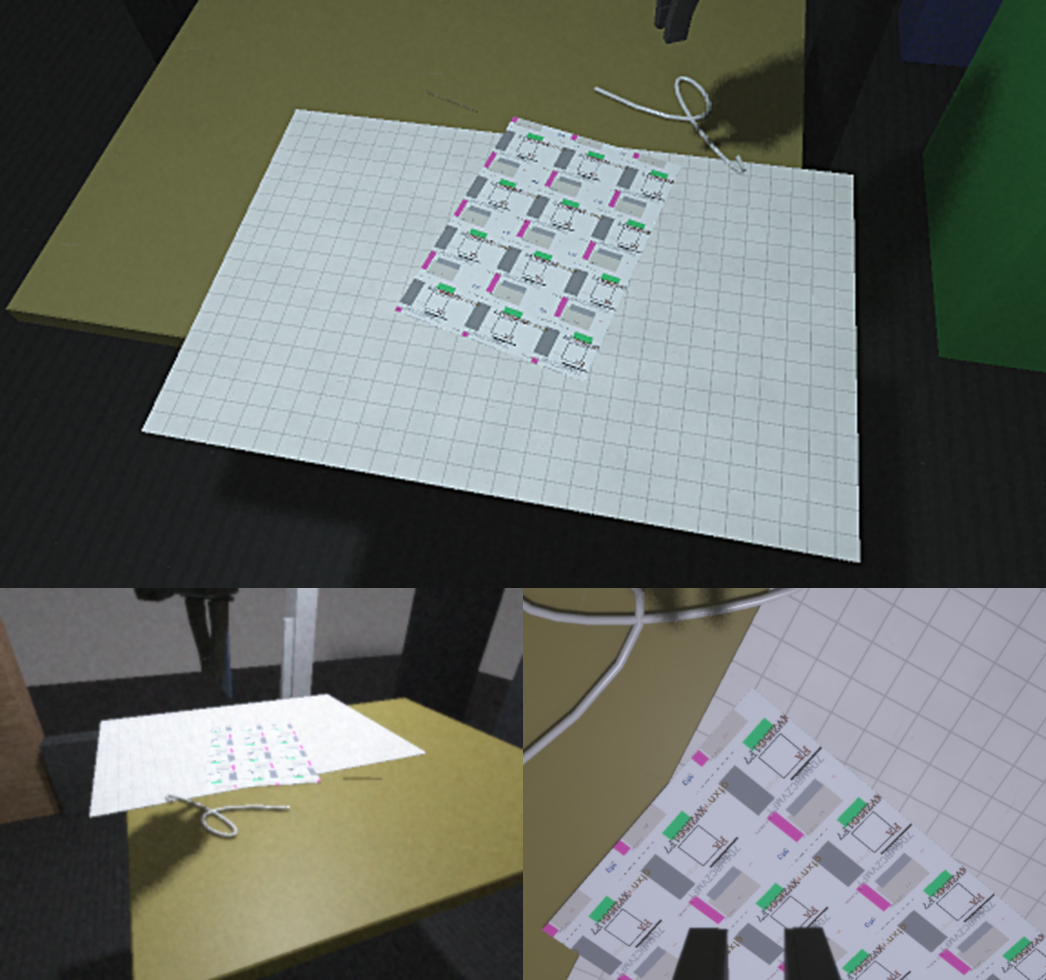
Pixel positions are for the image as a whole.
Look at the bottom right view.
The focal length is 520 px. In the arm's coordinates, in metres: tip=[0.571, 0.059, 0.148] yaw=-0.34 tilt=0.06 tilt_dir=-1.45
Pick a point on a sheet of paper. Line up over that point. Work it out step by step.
Sheet of paper: pixel (803, 862)
Where the gripper would land: (745, 743)
Error right in the image ≈ 0.036 m
Error up in the image ≈ -0.080 m
Image right, in the arm's axes = (cos(yaw), sin(yaw)) = (cos(-0.34), sin(-0.34)) = (0.943, -0.333)
Image up, in the arm's axes = (-sin(yaw), cos(yaw)) = (0.333, 0.943)
Move = error right × image right + error up × image up = 0.036 × (0.943, -0.333) + (-0.080) × (0.333, 0.943) = (0.007, -0.087) m
Target = tip + move = (0.571, 0.059) + (0.007, -0.087) = (0.578, -0.028) m
Length of the move = √(0.007² + (-0.087)²) = 0.087 m
Lined up to begin with (within 0.02 m)? 0.087 ≥ 0.02, so no
